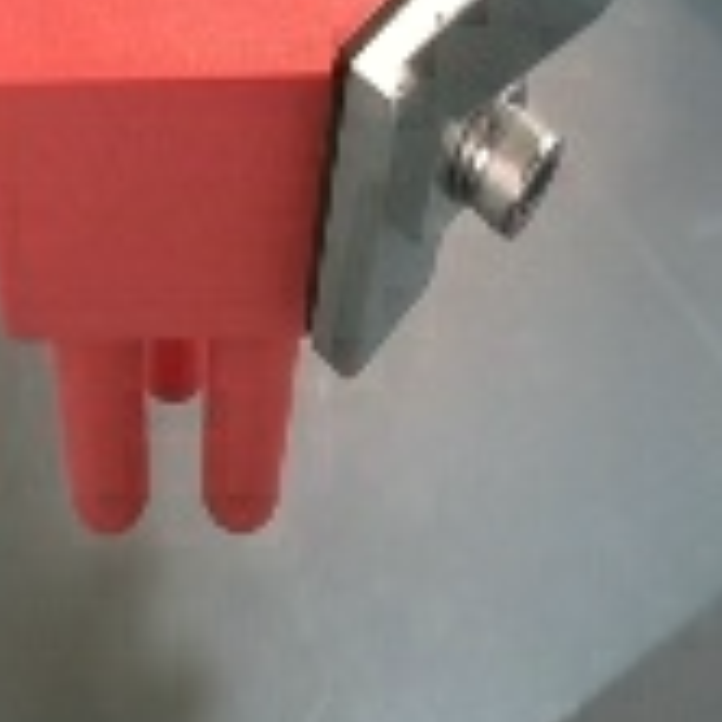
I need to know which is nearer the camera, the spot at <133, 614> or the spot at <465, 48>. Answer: spot at <465, 48>
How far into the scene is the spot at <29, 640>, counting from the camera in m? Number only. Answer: 0.234
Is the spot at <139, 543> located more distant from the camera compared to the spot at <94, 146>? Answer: Yes
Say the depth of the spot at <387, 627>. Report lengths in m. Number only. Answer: 0.254
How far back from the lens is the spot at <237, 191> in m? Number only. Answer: 0.123
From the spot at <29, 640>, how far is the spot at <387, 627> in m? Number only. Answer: 0.087
